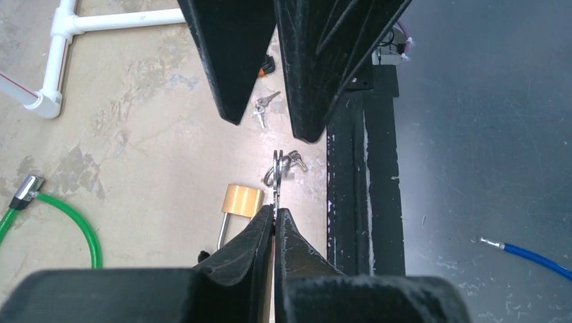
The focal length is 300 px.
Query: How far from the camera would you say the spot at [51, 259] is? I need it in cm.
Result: From the viewpoint of this photo, the spot at [51, 259] is 45.5 cm away.
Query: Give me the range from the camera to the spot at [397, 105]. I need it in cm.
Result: From the viewpoint of this photo, the spot at [397, 105] is 49.8 cm away.
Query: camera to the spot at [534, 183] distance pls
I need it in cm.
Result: The camera sees the spot at [534, 183] at a depth of 44.1 cm.
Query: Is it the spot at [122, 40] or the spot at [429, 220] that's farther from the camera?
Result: From the camera's viewpoint, the farther of the spot at [122, 40] and the spot at [429, 220] is the spot at [122, 40].
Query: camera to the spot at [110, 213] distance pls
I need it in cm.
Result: In this image, the depth of the spot at [110, 213] is roughly 47.3 cm.
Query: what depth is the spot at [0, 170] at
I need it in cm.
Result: The distance from the camera to the spot at [0, 170] is 51.1 cm.
